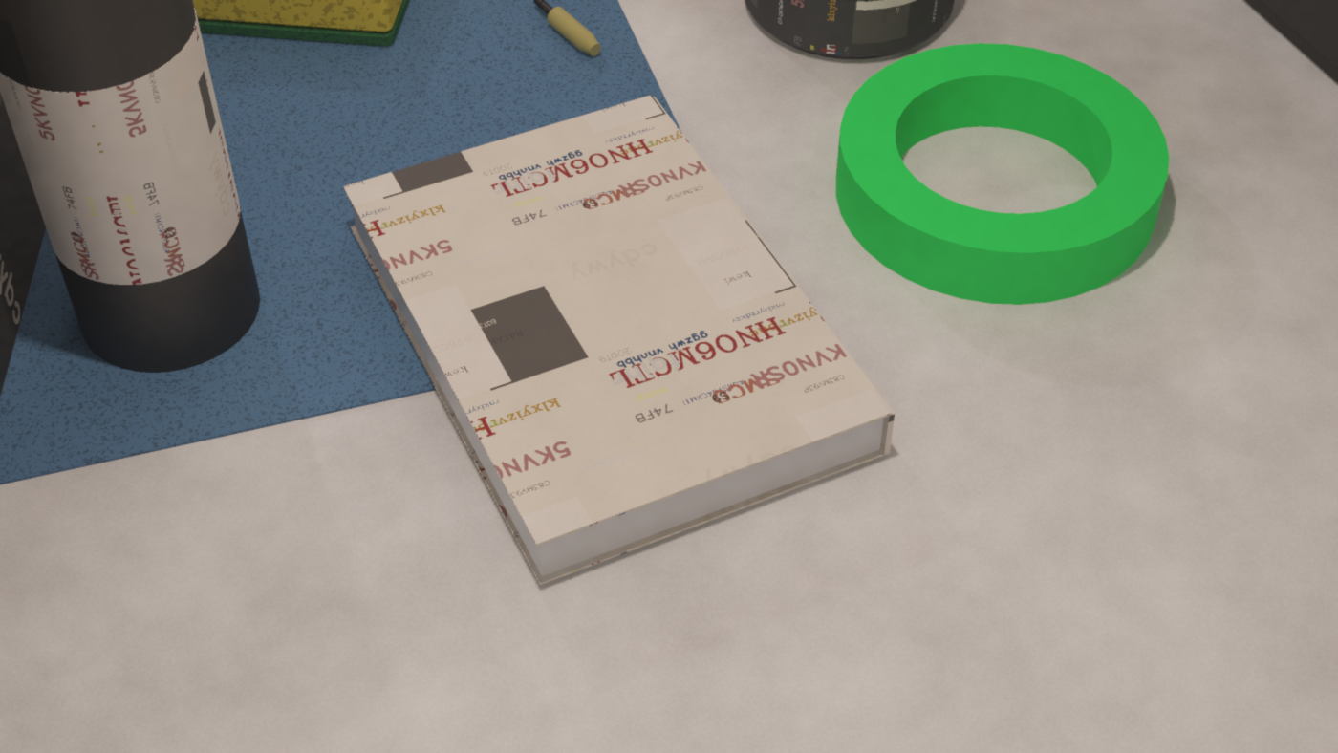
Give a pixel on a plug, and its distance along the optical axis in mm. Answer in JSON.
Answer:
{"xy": [570, 28], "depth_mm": 714}

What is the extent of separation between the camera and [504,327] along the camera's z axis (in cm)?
58.3

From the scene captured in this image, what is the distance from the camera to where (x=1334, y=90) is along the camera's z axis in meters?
0.700

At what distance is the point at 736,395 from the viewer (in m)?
0.563

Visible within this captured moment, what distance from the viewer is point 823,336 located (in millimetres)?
580

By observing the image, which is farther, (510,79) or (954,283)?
(510,79)

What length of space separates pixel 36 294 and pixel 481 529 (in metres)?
0.189

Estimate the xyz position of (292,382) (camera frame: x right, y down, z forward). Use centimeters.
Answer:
(-12.3, 0.2, 59.4)

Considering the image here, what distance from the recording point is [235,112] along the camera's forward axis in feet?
2.264

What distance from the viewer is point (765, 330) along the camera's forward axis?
58.2cm

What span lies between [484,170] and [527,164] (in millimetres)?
15

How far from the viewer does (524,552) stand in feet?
1.786

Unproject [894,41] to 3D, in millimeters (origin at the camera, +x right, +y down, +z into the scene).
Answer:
(87, -130, 706)

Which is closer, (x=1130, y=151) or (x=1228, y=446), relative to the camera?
(x=1228, y=446)

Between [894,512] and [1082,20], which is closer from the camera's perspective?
[894,512]

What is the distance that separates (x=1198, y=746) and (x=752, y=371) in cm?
17.3

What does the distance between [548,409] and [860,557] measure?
10.5 centimetres

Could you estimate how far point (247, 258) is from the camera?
60.0 cm
